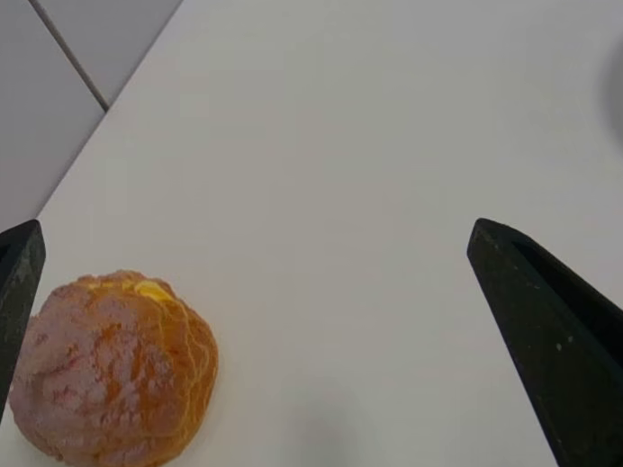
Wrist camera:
Of pixel <596, 0> and pixel <64, 294>, the one in front from the camera's view is pixel <64, 294>.
Of pixel <521, 273> and pixel <452, 133>, the one in front from the camera's view is pixel <521, 273>.
Of pixel <176, 61> and pixel <517, 305>, the one in front from the camera's view is pixel <517, 305>.
